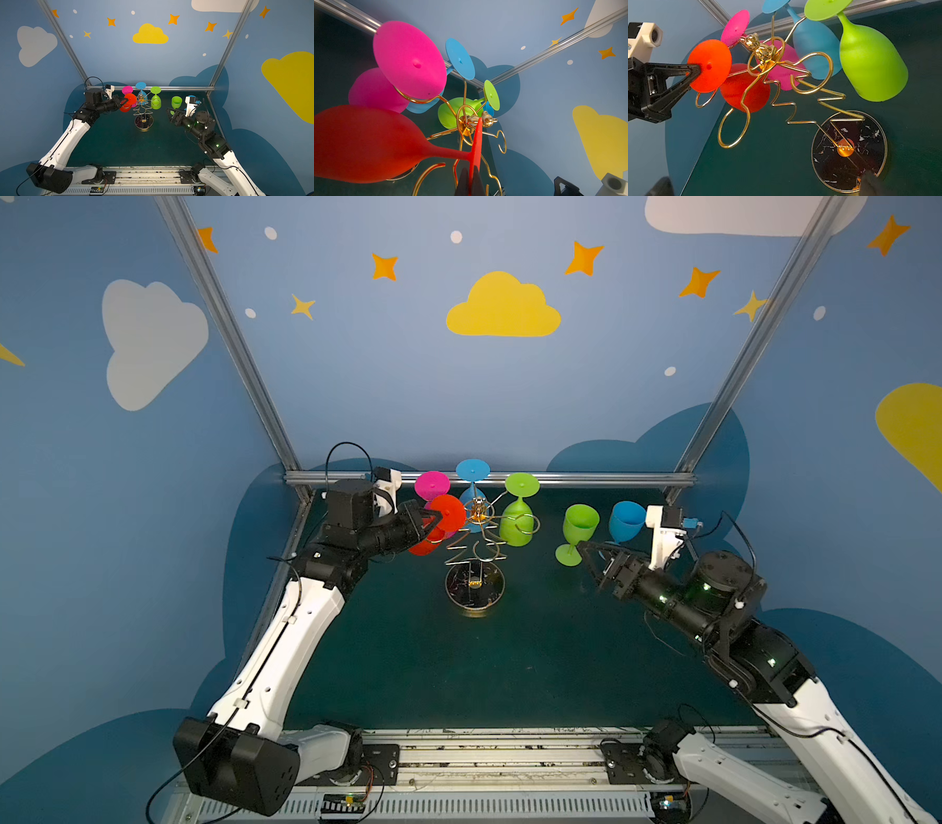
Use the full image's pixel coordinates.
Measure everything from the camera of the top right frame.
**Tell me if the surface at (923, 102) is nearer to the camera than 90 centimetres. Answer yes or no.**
yes

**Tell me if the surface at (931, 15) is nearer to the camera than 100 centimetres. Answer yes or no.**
yes

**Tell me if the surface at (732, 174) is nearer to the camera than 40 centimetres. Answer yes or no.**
no

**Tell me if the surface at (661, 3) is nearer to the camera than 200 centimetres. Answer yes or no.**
yes

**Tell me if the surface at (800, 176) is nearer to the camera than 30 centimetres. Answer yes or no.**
no

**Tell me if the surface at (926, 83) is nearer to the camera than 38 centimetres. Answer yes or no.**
no

